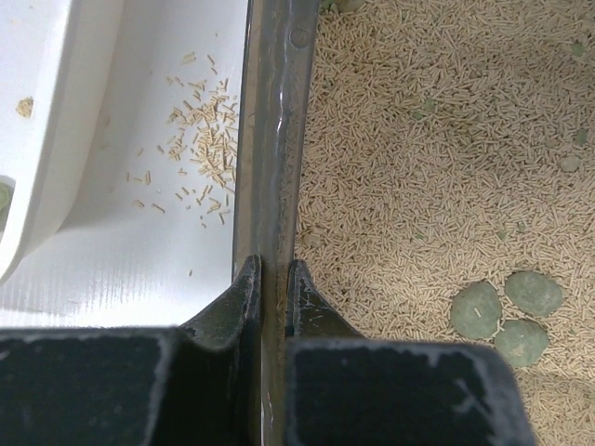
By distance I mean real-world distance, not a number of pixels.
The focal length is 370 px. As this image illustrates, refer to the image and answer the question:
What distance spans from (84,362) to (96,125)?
0.798 ft

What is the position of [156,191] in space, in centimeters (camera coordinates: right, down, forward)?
(-9.4, -2.3, 24.5)

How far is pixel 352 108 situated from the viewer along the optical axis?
0.229 meters

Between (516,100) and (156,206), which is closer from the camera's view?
(516,100)

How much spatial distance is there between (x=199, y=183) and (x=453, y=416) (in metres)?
0.229

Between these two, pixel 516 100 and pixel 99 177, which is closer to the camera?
pixel 516 100

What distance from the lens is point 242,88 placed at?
0.233 m

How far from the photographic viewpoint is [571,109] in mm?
212

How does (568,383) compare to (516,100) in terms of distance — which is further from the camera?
(568,383)

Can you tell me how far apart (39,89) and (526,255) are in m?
0.275

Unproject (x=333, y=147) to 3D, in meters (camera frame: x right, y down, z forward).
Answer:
(0.023, -0.049, 0.227)

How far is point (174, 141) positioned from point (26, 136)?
97 mm

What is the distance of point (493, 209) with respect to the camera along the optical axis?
0.738 ft

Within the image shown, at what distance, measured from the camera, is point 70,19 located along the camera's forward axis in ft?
0.508

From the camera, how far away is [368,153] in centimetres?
22.9

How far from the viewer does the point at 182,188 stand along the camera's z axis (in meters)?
0.244

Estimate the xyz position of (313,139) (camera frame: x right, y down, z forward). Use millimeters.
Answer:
(11, -53, 224)

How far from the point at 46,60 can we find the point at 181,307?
0.165 meters

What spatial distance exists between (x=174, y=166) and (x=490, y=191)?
0.668ft

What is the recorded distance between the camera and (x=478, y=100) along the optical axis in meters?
0.214

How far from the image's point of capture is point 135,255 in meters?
0.251
